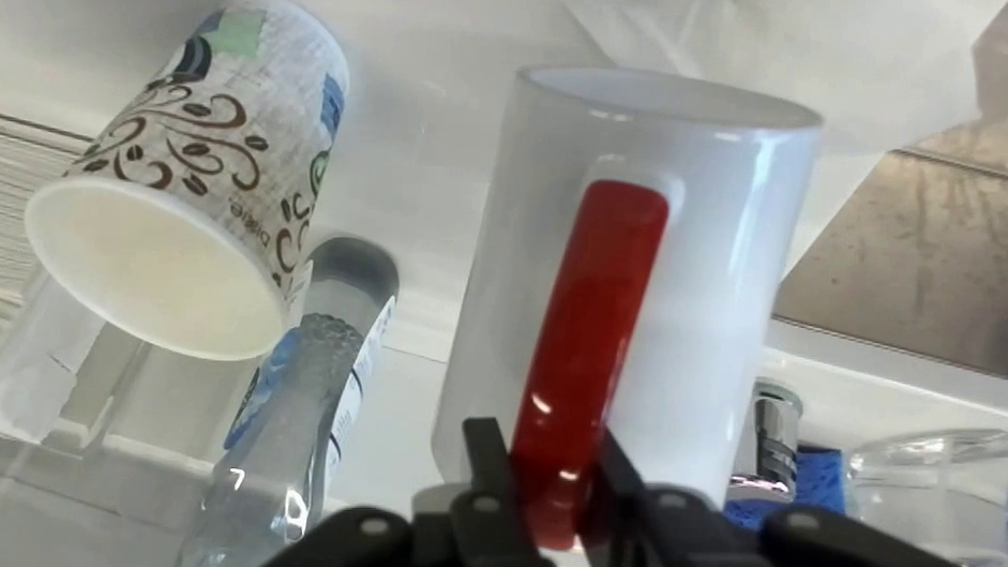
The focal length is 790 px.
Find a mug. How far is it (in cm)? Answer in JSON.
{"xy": [166, 227], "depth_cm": 23.1}
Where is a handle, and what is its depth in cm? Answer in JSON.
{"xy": [623, 209], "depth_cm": 14.1}
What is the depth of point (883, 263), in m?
0.413
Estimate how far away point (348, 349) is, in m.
0.360
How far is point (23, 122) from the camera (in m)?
0.386
